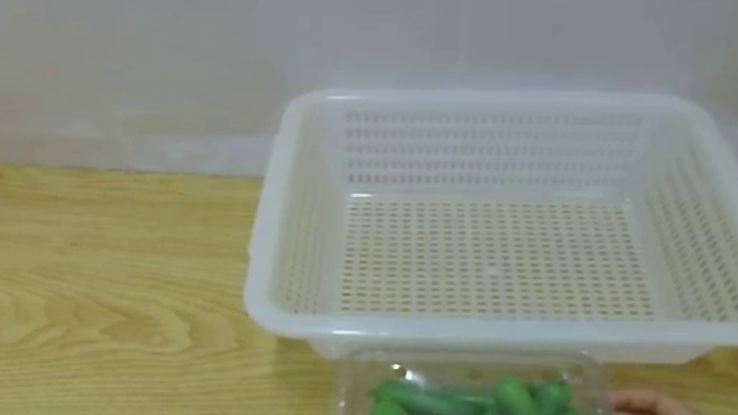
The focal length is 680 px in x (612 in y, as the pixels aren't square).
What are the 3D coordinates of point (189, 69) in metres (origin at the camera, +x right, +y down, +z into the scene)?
(-0.143, -0.122, 0.558)

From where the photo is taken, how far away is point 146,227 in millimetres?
613

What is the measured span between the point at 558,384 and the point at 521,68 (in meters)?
0.27

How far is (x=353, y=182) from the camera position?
61.9 cm

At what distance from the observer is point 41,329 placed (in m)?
0.54

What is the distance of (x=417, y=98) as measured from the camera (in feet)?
1.85

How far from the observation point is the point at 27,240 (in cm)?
60.8

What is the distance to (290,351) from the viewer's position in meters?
0.51

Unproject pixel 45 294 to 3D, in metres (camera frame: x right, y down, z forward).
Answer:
(-0.264, 0.079, 0.562)

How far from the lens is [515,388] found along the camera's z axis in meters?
0.41

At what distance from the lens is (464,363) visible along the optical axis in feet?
1.37

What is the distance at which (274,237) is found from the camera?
1.531ft

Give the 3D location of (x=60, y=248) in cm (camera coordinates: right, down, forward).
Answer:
(-26.8, 4.0, 60.1)

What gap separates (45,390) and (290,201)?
0.23 m
